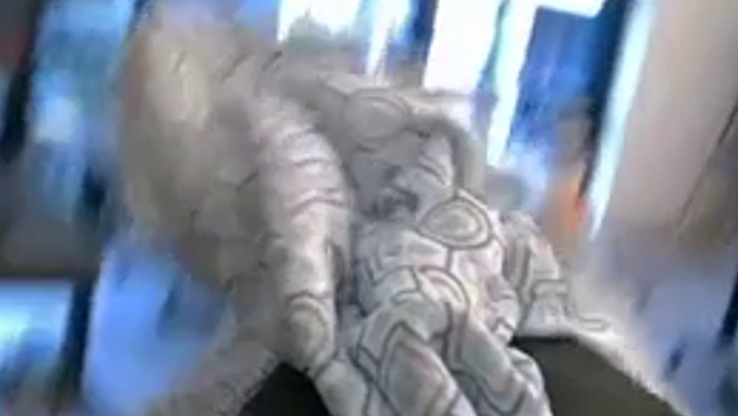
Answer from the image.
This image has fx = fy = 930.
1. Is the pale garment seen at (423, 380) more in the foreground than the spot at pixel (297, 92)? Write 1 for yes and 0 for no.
1
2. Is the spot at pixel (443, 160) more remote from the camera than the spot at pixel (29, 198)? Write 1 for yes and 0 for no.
0
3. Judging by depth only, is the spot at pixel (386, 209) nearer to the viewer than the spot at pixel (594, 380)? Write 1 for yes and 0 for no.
0
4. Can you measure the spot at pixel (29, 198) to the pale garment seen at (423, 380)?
55.4in
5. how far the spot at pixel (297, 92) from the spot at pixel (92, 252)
45.9in
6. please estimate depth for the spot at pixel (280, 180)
4.1in
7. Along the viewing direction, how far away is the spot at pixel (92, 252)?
48.3in
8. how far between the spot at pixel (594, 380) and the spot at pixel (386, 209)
1.3in
